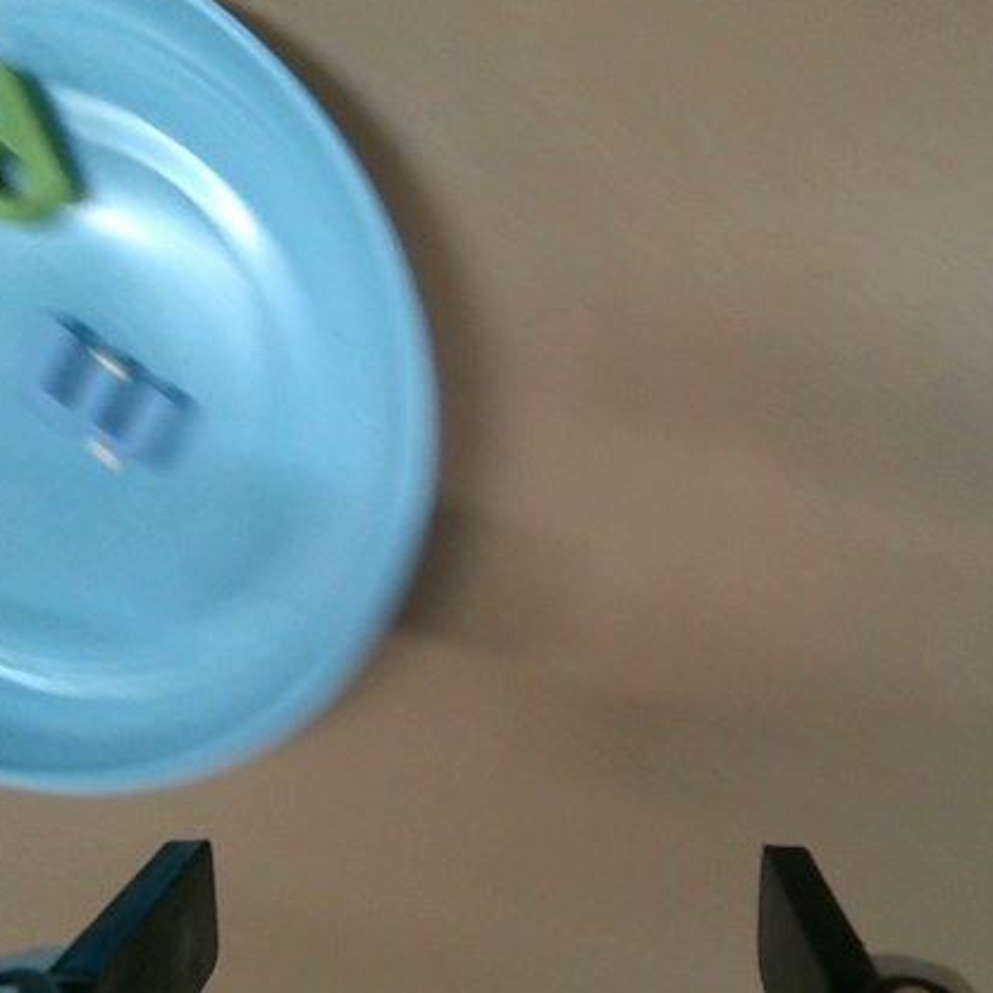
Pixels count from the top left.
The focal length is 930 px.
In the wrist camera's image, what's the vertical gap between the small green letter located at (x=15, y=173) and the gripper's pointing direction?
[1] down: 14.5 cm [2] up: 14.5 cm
[2]
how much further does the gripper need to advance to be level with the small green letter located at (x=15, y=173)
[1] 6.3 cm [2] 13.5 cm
[1]
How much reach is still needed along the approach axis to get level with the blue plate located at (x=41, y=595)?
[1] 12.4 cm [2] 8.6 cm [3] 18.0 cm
[2]
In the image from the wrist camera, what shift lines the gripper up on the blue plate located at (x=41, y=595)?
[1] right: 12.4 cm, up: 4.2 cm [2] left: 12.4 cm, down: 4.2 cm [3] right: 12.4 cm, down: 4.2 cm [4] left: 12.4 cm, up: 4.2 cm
[4]
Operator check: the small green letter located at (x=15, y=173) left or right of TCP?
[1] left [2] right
[1]
